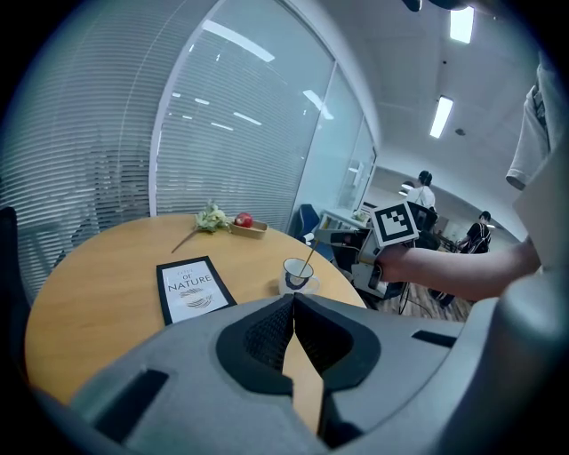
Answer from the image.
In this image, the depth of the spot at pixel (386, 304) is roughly 132.2 cm.
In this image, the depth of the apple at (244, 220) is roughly 58.7 cm.
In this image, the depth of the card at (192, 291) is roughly 25.7 cm.
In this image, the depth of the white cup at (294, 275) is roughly 28.8 cm.
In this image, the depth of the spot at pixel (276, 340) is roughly 7.7 cm.
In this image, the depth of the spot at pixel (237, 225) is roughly 58.6 cm.
